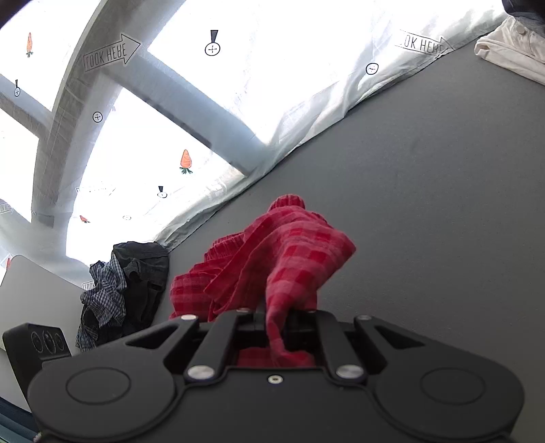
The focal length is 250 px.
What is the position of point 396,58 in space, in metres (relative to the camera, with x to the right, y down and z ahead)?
(0.208, -0.311, 0.328)

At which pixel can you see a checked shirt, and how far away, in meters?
(123,286), 0.566 meters

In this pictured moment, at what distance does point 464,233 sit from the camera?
186 millimetres

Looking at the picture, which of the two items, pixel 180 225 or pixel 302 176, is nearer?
pixel 302 176

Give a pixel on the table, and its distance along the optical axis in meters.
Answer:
(442,204), 0.215 meters

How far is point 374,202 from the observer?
0.923 feet

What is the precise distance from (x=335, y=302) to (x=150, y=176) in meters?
0.505

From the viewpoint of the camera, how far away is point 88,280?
2.471 feet

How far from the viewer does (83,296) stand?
56.6 centimetres

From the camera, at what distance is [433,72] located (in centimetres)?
29.7

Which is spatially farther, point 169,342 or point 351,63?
point 351,63

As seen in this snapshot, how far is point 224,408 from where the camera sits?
0.044 meters

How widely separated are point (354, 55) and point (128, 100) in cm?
42.2

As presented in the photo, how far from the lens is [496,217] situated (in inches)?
6.50

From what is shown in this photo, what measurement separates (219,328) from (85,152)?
0.616 meters

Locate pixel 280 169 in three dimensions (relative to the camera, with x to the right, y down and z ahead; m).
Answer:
(0.005, -0.128, 0.478)

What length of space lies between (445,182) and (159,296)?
2.199ft

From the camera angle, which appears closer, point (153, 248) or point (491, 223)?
point (491, 223)

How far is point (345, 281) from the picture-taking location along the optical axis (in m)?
0.260
